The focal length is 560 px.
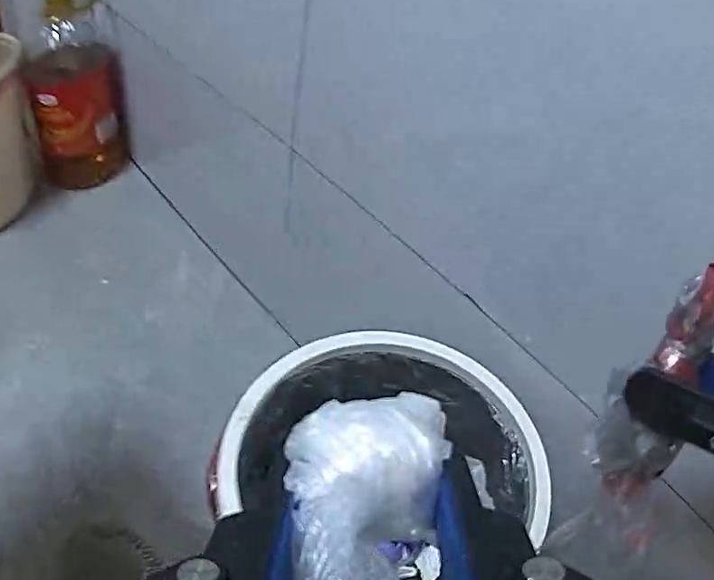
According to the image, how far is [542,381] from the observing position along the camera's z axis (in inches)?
16.92

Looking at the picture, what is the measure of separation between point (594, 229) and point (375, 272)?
252mm

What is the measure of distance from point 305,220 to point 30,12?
642 mm

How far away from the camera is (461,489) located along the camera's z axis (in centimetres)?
10.3

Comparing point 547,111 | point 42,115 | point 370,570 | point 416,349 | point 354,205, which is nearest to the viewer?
point 370,570

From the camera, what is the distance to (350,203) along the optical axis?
51.7cm

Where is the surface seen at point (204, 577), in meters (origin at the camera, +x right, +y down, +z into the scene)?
(-0.023, 0.043, 0.073)

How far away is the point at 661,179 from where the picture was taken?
276mm

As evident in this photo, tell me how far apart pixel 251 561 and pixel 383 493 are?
3.2 centimetres

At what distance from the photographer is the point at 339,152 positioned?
0.493 metres

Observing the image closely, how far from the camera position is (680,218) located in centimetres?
27.7

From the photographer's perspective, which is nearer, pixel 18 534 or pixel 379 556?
pixel 379 556

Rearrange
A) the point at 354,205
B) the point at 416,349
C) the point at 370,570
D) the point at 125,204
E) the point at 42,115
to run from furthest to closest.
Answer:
the point at 125,204
the point at 42,115
the point at 354,205
the point at 416,349
the point at 370,570

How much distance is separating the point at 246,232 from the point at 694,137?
1.898 feet

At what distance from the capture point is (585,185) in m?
0.318

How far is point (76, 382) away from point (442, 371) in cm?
50.2

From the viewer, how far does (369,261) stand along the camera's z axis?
53.9cm

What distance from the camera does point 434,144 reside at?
40.0cm

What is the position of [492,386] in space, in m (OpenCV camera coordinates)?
(0.112, 0.079, 0.442)

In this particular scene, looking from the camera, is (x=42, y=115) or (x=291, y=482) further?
(x=42, y=115)

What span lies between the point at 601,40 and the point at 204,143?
0.553 meters

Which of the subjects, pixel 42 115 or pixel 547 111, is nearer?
pixel 547 111

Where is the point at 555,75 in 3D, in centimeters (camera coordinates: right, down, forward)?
(11.6, -12.9, 29.8)
